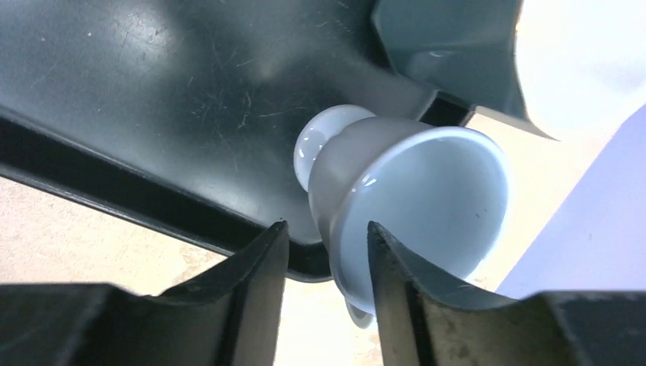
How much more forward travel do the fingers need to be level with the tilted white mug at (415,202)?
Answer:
About 1.3 in.
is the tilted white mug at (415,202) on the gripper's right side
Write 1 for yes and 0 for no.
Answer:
1
